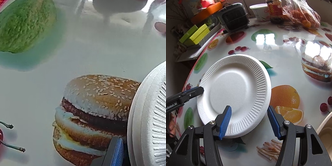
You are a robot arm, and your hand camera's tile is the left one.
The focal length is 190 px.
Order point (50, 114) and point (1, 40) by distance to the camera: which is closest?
point (50, 114)
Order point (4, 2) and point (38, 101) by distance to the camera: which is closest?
point (38, 101)
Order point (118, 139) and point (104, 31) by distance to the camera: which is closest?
point (118, 139)
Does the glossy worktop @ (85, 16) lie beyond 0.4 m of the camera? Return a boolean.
false
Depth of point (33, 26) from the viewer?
0.189 m
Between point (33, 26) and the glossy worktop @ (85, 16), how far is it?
0.057 m
